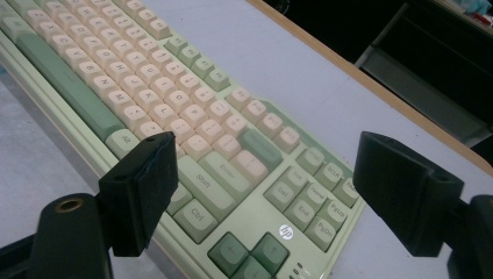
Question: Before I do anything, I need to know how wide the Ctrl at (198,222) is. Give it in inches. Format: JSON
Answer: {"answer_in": 0.8}

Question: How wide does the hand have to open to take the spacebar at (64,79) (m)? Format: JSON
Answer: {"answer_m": 0.017}

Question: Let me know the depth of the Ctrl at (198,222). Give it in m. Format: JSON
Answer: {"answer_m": 0.152}

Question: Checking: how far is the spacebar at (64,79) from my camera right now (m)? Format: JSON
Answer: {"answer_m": 0.184}

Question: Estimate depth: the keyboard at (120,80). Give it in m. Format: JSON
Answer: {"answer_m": 0.204}

